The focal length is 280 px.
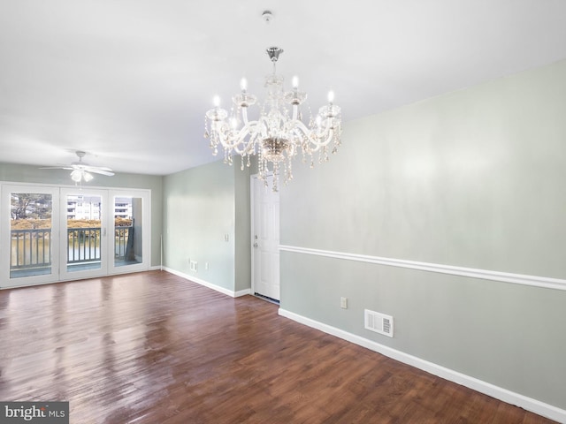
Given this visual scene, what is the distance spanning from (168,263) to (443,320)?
632 cm

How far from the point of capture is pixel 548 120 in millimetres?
1979

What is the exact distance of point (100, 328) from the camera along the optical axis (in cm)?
355

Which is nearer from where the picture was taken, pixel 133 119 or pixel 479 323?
pixel 479 323

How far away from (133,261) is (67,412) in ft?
18.1

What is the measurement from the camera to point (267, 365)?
2.66 m

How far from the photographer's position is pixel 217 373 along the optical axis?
8.31 ft

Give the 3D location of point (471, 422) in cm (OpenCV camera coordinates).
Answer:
(130, 146, 192)

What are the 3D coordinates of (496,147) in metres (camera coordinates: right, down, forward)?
(1.68, -0.51, 2.19)

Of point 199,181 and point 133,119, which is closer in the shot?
point 133,119

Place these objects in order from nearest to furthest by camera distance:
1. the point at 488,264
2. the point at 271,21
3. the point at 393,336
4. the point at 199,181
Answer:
the point at 271,21, the point at 488,264, the point at 393,336, the point at 199,181

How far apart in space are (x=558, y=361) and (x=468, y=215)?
3.78 ft

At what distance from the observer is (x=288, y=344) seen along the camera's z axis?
121 inches

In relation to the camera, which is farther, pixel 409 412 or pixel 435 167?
pixel 435 167

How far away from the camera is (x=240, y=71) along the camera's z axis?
2002 mm

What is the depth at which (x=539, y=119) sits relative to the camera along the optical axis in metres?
2.01

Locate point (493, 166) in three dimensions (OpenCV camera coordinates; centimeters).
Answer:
(166, -36, 220)

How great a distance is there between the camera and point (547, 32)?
1617mm

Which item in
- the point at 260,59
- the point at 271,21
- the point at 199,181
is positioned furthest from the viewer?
the point at 199,181

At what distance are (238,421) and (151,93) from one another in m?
2.66

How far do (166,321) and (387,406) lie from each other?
291cm

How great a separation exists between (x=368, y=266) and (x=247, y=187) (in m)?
2.76

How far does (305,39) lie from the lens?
165 cm
